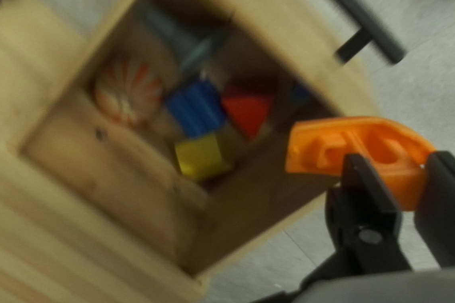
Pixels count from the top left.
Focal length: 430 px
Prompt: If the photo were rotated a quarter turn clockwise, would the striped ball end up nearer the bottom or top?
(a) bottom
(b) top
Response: (b) top

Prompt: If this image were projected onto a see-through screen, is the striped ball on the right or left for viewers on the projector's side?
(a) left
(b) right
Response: (a) left

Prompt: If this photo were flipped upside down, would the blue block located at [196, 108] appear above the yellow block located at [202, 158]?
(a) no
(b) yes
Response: (a) no

